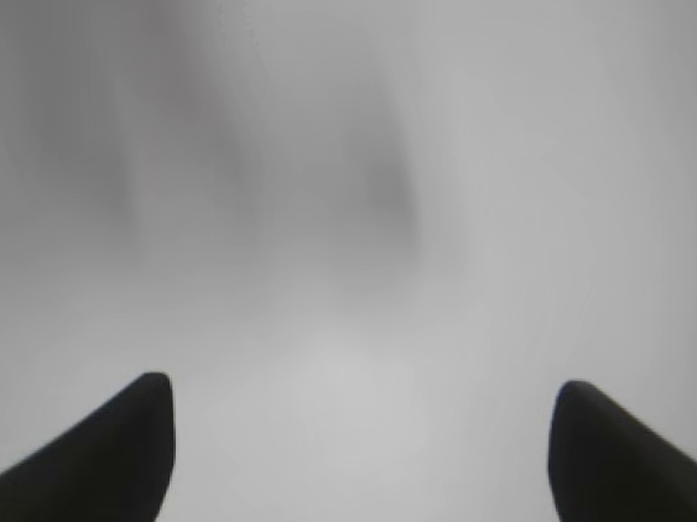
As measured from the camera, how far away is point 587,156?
18.2cm

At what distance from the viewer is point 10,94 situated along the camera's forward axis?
0.163 metres

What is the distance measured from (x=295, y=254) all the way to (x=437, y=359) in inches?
2.24

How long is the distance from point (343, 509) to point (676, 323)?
12.4 centimetres

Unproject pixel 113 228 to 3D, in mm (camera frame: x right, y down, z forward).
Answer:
(-66, -9, 173)

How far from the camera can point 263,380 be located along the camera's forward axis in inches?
7.46

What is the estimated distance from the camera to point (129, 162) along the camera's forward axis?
0.553 feet

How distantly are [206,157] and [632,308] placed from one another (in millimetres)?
140

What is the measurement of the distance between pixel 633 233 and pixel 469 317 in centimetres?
5.7

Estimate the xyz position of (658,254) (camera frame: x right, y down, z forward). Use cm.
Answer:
(9.8, -0.2, 19.1)

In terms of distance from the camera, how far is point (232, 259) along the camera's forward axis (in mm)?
179

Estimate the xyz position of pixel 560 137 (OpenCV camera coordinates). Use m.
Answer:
(0.063, -0.037, 0.181)

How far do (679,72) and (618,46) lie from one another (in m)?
0.021

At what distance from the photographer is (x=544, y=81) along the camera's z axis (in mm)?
177

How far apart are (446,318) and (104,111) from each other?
11.6 cm

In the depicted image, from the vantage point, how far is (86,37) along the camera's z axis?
0.529 feet

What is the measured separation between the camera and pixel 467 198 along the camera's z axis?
18.2cm

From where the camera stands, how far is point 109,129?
0.166m
